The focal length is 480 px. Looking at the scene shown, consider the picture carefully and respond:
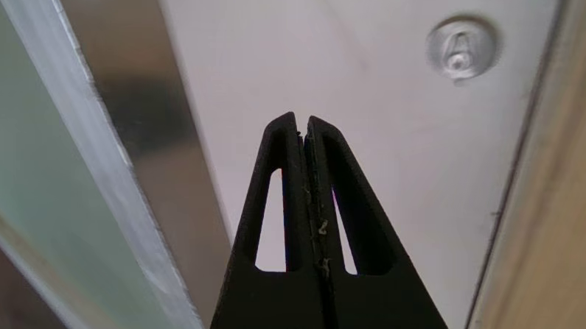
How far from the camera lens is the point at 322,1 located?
1.150ft

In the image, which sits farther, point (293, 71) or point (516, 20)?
point (293, 71)

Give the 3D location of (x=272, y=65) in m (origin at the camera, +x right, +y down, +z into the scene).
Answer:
(-0.019, -0.084, 0.406)

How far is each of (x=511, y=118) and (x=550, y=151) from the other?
0.506 ft

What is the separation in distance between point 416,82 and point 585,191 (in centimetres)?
17.2

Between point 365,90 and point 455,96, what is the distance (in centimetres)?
6.8

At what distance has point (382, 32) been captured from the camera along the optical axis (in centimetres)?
34.8

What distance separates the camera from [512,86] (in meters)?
0.336

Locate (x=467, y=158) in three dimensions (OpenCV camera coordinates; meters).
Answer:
(0.139, -0.005, 0.394)

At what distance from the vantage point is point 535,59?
317 millimetres

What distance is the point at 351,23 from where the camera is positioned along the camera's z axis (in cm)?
35.4

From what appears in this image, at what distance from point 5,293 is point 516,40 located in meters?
0.803

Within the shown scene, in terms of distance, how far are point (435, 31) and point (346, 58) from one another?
0.235 ft

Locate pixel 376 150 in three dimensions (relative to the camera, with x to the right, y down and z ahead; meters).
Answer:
(0.071, -0.013, 0.424)

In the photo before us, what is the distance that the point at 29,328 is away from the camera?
2.665 feet

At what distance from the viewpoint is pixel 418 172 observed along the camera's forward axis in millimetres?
425

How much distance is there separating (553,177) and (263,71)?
254mm

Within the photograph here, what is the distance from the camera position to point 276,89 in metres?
0.420

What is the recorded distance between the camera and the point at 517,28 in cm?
30.8
